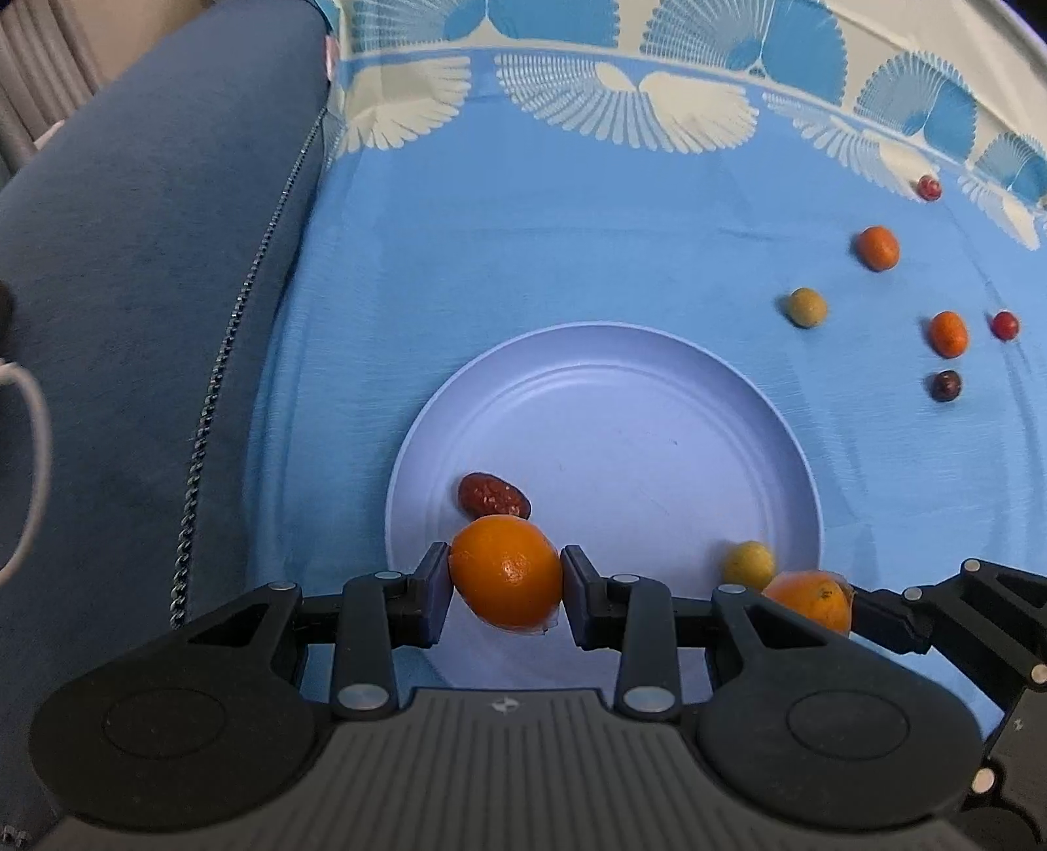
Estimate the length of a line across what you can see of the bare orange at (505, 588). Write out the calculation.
True size ≈ 3.4 cm
Edge pixels: (505, 514), (505, 630)
Apparent size = 630 − 514 = 116 px
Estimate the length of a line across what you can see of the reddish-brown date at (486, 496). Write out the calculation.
True size ≈ 3.0 cm
Edge pixels: (456, 497), (524, 495)
Apparent size = √((524 − 456)² + (497 − 495)²) = 68 px
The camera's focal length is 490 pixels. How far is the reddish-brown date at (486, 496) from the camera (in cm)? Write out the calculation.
Depth = focal length × true size ÷ apparent size = 490 × 3.0 ÷ 68 = 21.6 cm
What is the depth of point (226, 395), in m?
0.220
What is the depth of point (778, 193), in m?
0.335
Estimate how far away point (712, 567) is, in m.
0.208
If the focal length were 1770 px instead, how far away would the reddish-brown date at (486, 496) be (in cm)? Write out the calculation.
Depth = focal length × true size ÷ apparent size = 1770 × 3.0 ÷ 68 = 78.1 cm
